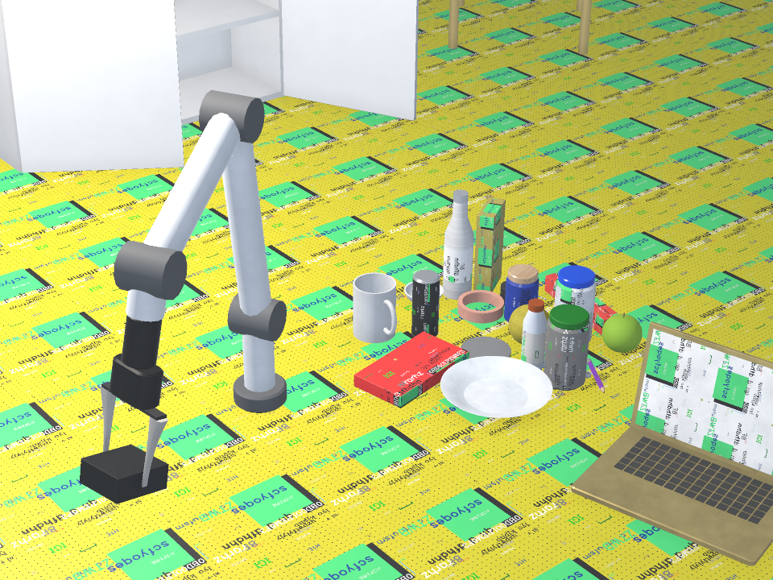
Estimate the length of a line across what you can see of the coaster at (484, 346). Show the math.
Real span ~ 9.5 cm
Edges: (460, 347), (509, 346)
Span in the image = sqrt((509 - 460)**2 + (347 - 346)**2) = 49 px
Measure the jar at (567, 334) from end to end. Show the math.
Real span ~ 16.2 cm
Edges: (563, 390), (570, 304)
Span in the image = sqrt((570 - 563)**2 + (390 - 304)**2) = 86 px
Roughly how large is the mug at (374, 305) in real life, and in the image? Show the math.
Real span ~ 14.0 cm
Edges: (374, 272), (374, 342)
Span in the image = 342 - 272 = 70 px
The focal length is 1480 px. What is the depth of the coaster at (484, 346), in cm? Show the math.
Distance from the camera = focal length * real span / span in the image = 1480 * 9.5 / 49 = 286.9 cm
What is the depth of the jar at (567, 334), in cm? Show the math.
Distance from the camera = focal length * real span / span in the image = 1480 * 16.2 / 86 = 278.8 cm
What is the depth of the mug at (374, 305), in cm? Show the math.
Distance from the camera = focal length * real span / span in the image = 1480 * 14.0 / 70 = 296.0 cm
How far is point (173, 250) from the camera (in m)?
2.16
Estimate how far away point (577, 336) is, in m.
2.70
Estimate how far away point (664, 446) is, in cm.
259.4
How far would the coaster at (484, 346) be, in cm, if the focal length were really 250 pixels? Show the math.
Distance from the camera = focal length * real span / span in the image = 250 * 9.5 / 49 = 48.5 cm
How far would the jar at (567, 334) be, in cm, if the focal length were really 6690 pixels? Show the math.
Distance from the camera = focal length * real span / span in the image = 6690 * 16.2 / 86 = 1260.2 cm
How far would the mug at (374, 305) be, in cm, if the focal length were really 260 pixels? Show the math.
Distance from the camera = focal length * real span / span in the image = 260 * 14.0 / 70 = 52.0 cm
